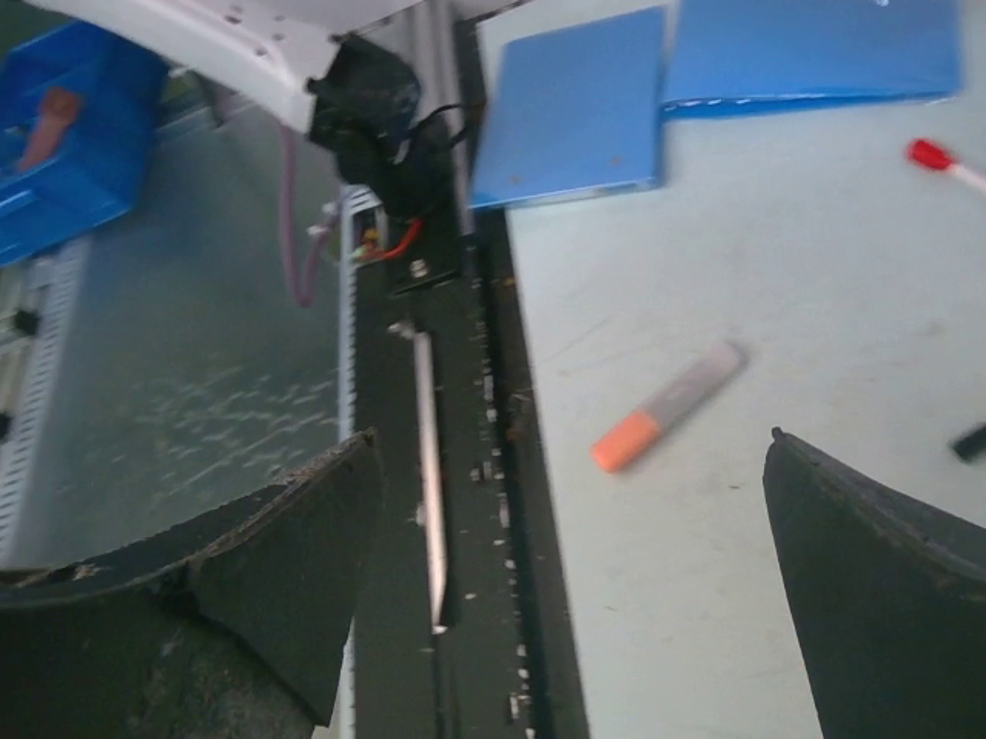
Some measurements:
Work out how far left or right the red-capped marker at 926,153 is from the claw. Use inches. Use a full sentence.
For the fingers to line up with the red-capped marker at 926,153, the hand should shift 9.7 in to the right.
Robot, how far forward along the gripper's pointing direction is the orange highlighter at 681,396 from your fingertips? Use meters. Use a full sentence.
The axial distance from the jaws to the orange highlighter at 681,396 is 0.182 m.
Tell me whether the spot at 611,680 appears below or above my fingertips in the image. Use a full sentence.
In the image, the spot at 611,680 is below the fingertips.
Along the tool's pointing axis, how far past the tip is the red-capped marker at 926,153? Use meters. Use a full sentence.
The gripper's remaining advance to be level with the red-capped marker at 926,153 is 0.331 m.
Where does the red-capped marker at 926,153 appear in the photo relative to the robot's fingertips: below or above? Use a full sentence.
In the photo, the red-capped marker at 926,153 is above the robot's fingertips.
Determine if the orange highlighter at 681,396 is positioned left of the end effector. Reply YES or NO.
NO
